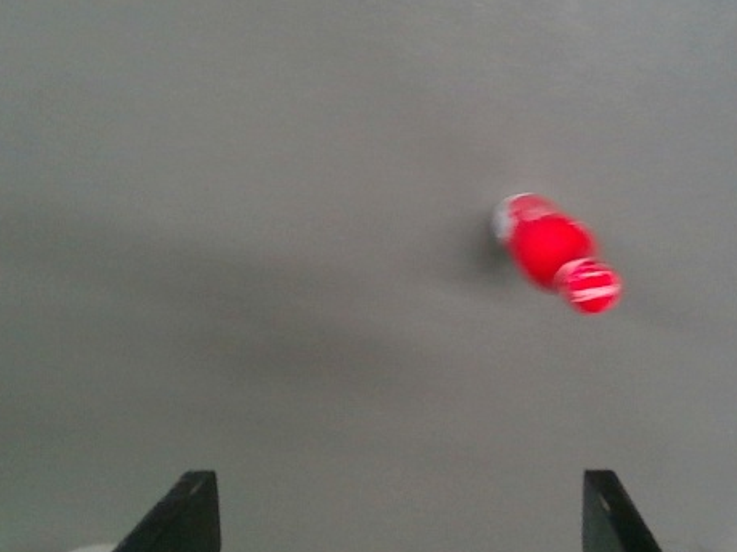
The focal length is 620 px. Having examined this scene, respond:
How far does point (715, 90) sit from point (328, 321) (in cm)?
37.2

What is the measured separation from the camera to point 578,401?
1.806 ft

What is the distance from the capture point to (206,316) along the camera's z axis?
0.535 m

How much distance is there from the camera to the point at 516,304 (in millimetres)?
525

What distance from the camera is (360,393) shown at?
0.551 m

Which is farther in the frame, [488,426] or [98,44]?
[488,426]

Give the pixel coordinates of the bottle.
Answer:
[554, 249]

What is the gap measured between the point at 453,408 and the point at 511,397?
53mm

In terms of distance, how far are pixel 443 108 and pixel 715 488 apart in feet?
1.480

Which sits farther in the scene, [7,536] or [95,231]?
[7,536]

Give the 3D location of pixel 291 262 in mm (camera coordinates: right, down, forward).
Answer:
(-62, -11, 520)

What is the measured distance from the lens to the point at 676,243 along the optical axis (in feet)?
1.670

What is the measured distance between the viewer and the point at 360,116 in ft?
1.595

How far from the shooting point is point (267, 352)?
1.780 ft

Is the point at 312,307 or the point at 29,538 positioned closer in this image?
the point at 312,307

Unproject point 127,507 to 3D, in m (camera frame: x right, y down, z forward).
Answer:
(-0.217, 0.211, 0.587)

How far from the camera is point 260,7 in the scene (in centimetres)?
46.6

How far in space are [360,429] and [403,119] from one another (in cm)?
27.3
